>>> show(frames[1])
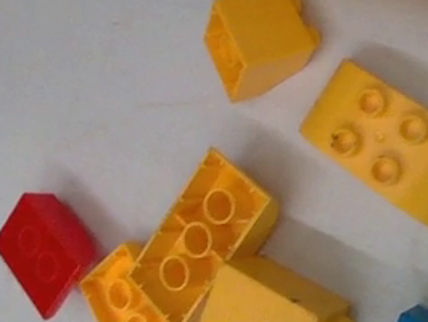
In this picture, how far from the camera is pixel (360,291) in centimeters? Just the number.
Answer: 23.3
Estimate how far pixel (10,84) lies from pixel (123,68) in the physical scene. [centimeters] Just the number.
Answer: 7.8
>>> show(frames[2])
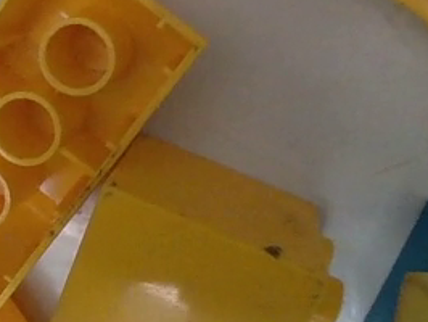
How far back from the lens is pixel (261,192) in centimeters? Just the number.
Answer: 12.4
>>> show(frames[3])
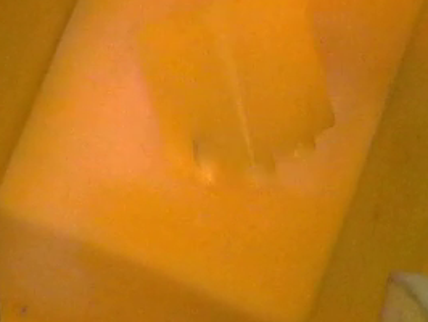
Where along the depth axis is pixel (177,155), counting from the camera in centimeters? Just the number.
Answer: 18.8
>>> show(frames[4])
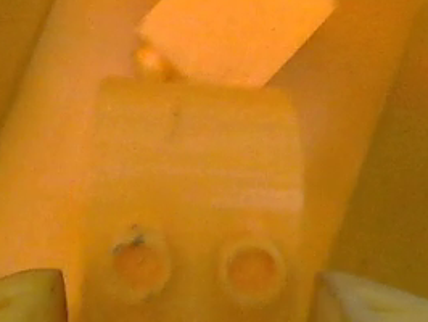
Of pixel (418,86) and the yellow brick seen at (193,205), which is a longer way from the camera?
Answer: pixel (418,86)
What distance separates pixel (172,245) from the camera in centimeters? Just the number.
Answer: 9.0
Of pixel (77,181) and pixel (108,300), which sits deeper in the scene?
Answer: pixel (77,181)
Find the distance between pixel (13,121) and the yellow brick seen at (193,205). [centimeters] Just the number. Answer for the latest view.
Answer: 9.9
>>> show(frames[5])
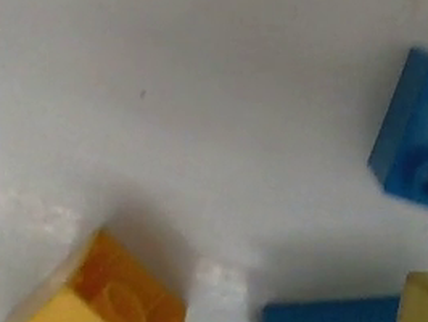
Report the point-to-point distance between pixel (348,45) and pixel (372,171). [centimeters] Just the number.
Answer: 3.0
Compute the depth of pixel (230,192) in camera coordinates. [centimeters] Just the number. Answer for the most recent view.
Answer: 16.1
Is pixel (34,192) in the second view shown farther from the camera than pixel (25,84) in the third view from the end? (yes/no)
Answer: No.
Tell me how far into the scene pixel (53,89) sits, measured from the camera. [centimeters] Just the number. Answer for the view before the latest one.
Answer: 17.2
